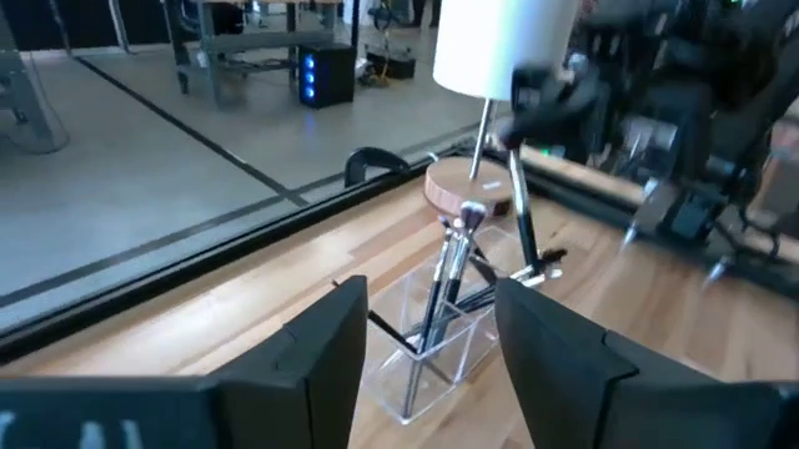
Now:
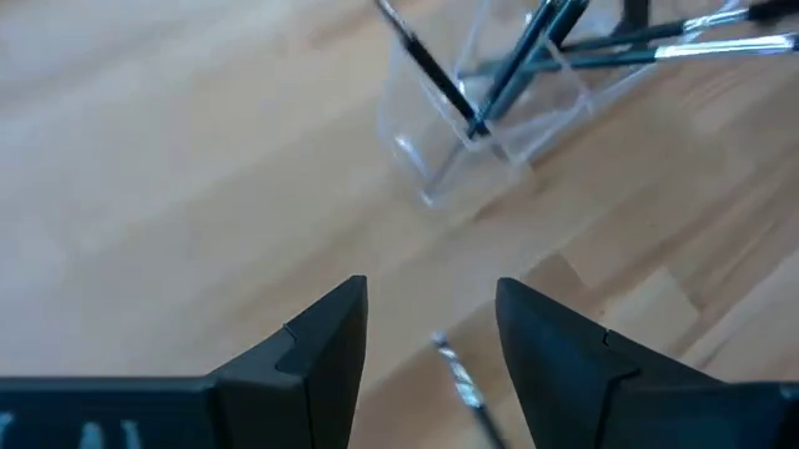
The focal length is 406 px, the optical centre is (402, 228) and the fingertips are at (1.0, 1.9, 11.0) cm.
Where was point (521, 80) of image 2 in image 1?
[440, 329]
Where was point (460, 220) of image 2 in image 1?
[429, 432]
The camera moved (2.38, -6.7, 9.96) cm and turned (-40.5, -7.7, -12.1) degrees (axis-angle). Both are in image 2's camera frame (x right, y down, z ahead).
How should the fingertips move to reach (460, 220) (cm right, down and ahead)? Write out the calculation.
Match in image 1: (429, 432)
Lens distortion: small
Without the rotation = (429, 432) rotated by (40.5, 7.7, 12.1) degrees = (471, 137)
Parallax in y = 137 − 220 = -83 px
Pixels from centre = 137 − 228 = -91 px
Depth = (focal length × move down − pixels from centre × move ahead) / parallax = (406 × (-6.7) − (-91) × 9.96) / (-83) = (-2720.2 − (-906.36)) / (-83) = -1813.84 / (-83) = 21.9 cm
Right of the camera = (x − centre x) × depth / focal length = (460 − 402) × 21.9 / 406 = 3.1 cm
Down from the camera = (y − centre y) × depth / focal length = (220 − 228) × 21.9 / 406 = -0.4 cm
Offset = (right, down, depth) − fingertips = (3.1, -0.4, 21.9) − (1.0, 1.9, 11.0) = (2.1, -2.3, 10.9) cm
Between the fingers? no
